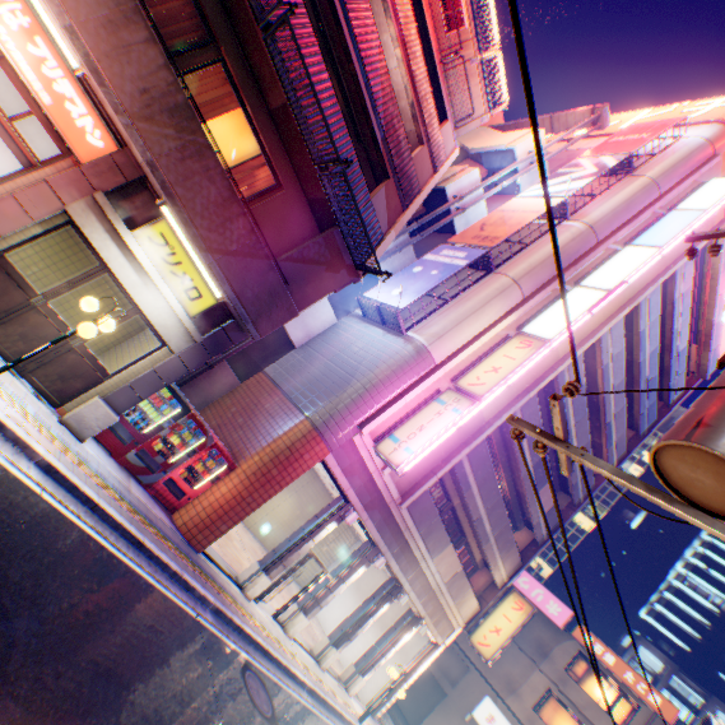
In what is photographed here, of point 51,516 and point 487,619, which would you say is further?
point 487,619

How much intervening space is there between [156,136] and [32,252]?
531 centimetres

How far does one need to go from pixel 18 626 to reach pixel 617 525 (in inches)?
2712

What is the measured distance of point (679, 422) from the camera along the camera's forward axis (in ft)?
10.7

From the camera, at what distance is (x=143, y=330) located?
11.8 metres

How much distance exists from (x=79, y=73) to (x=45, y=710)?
8915mm

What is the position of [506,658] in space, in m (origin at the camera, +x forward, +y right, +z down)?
(27.03, 9.51, 19.50)

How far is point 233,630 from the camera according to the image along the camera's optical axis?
10.7 meters

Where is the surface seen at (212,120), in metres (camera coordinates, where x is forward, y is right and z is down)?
(9.01, -3.33, -5.37)

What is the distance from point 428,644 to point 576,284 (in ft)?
59.5

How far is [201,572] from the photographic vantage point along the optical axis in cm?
1060

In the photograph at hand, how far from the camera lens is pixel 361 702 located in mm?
18428

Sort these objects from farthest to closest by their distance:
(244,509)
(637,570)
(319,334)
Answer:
(637,570), (319,334), (244,509)

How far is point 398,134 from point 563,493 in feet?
70.3

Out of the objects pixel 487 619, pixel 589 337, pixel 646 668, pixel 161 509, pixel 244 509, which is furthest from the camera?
pixel 646 668

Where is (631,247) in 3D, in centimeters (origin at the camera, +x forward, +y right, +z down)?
(1671, 1119, -478)

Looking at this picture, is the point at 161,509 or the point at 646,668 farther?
the point at 646,668

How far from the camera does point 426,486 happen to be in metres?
15.1

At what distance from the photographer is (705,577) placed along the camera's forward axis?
1932 inches

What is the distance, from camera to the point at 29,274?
33.1 feet

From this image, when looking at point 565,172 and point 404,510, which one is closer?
point 404,510

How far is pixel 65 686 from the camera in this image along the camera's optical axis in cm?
484

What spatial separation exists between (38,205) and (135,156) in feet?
6.30
